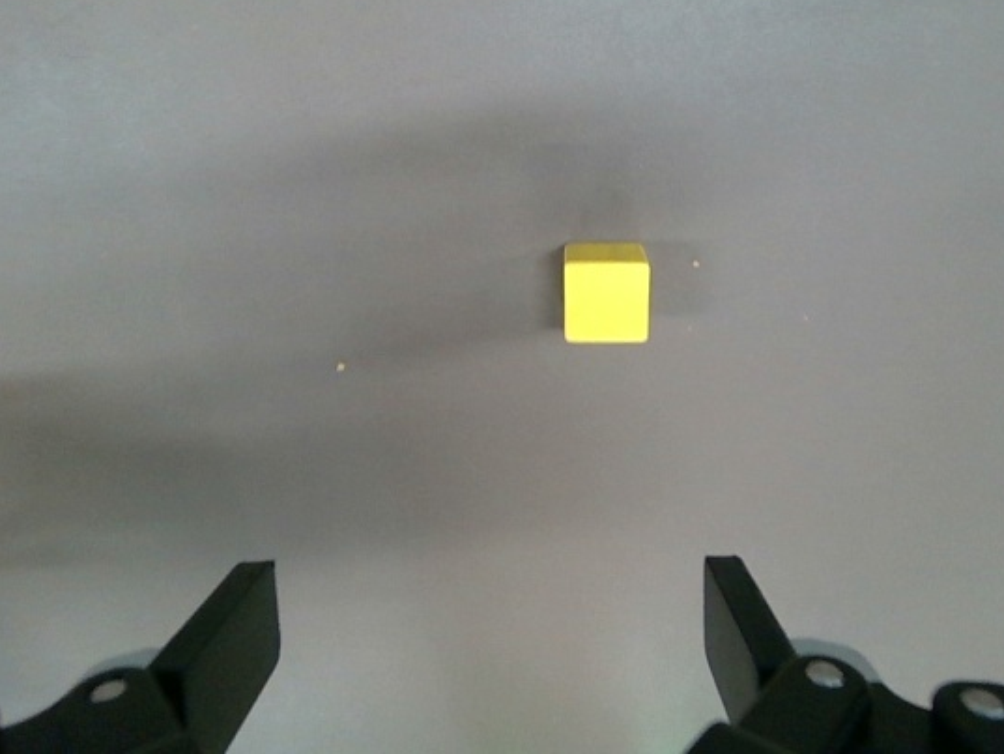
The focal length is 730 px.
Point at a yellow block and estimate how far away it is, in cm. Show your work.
Pixel: (606, 275)
Endpoints: (607, 244), (607, 343)
Size in pixels = 343 - 244 = 99 px
Actual size ~ 6.0 cm
Distance = focal length * actual size / size in pixels = 730 * 6.0 / 99 = 44.2 cm
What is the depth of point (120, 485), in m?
0.539
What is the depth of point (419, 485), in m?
0.525
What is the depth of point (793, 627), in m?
0.550
